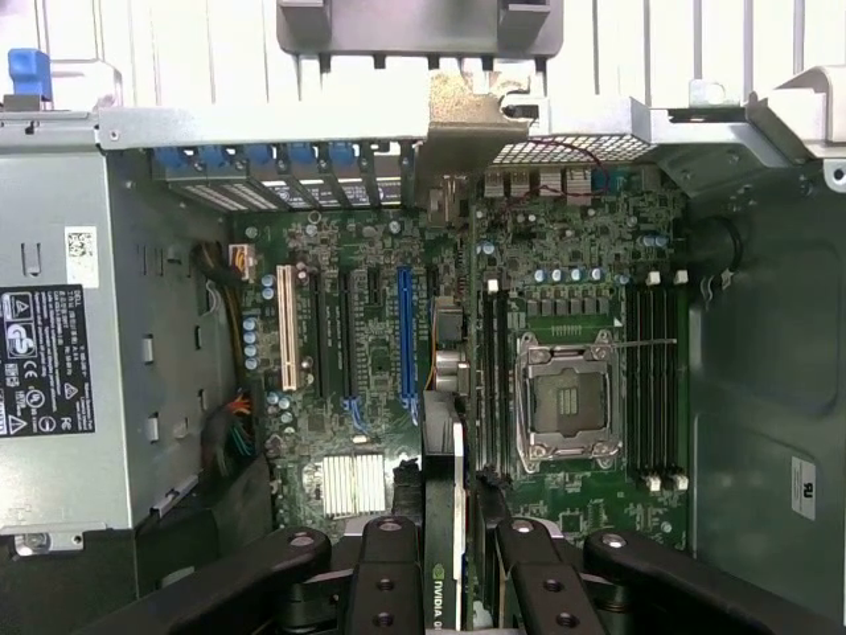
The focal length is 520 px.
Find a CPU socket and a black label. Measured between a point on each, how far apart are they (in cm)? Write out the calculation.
CPU socket: at (565, 384), depth: about 37.5 cm
Black label: at (45, 390), depth: about 21.9 cm
Offset in the image plane: about 26.4 cm
Depth offset = 37.5 - 21.9 = 15.6 cm
Total distance = sqrt(offset in the image plane^2 + depth offset^2) = sqrt(26.4^2 + 15.6^2) = 30.7 cm
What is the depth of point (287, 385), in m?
0.357
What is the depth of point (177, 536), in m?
0.244
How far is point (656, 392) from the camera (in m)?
0.378
